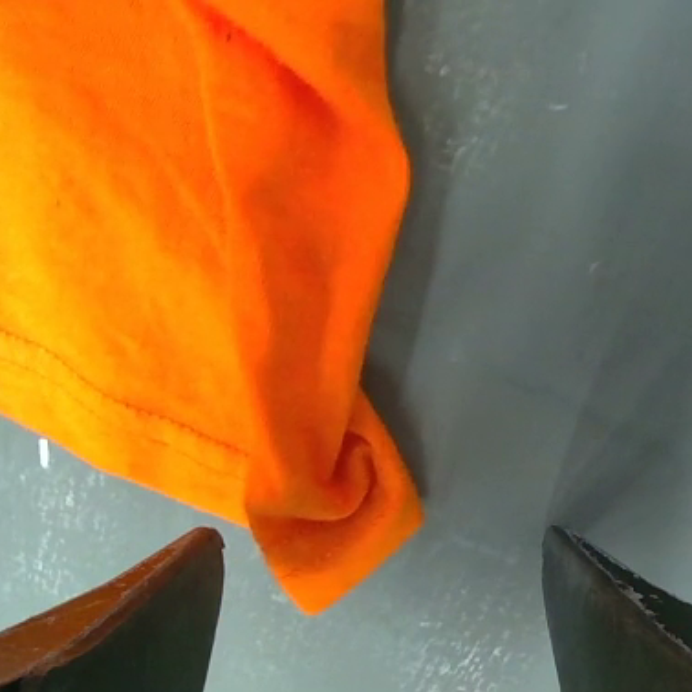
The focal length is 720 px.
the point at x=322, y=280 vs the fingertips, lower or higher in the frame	higher
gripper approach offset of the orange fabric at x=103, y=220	4.2 centimetres
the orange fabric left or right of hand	left
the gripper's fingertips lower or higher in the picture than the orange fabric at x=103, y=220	lower
